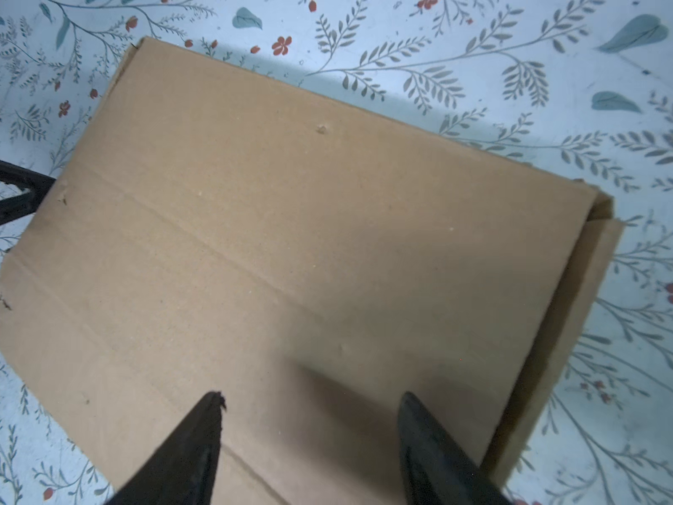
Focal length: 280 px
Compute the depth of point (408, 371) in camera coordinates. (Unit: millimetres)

119 millimetres

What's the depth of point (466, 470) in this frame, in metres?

0.066 metres

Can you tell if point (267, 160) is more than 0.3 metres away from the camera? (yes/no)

no

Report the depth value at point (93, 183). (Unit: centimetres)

16.3 centimetres

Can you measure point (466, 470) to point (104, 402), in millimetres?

167 millimetres

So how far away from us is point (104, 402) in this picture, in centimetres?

13.7 centimetres

